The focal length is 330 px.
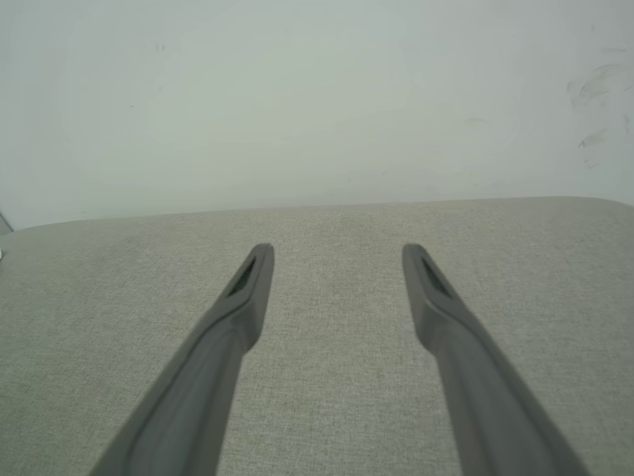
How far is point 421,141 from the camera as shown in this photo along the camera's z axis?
591mm

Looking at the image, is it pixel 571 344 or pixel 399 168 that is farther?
pixel 399 168

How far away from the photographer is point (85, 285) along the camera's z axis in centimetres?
39.6

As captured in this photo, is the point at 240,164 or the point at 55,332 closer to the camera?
the point at 55,332

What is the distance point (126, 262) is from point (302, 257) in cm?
23.6

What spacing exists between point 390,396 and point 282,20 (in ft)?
1.868

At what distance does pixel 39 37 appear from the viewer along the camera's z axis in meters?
0.607

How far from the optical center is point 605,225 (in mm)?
360

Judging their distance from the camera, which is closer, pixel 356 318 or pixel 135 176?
pixel 356 318

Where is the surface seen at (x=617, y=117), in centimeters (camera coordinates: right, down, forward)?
(51.6, -20.7, 50.6)

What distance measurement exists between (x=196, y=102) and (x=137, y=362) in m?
0.507

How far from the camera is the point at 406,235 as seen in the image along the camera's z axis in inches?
15.18

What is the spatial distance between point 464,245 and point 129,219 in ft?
1.824

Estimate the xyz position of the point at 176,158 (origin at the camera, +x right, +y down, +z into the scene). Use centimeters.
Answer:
(-30.1, -17.1, 69.8)

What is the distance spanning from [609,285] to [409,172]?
39.9 centimetres

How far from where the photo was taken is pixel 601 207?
40.0 centimetres

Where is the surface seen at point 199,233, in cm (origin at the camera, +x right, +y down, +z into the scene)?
(-16.9, -0.8, 47.3)

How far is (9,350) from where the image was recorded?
12.58 inches

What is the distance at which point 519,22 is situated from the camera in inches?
18.39

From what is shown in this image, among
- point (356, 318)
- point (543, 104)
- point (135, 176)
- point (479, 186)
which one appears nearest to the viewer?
point (356, 318)

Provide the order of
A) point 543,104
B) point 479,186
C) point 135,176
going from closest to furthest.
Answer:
point 543,104, point 479,186, point 135,176

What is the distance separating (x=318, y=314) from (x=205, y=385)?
23.6cm

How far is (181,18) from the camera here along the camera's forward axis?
548mm
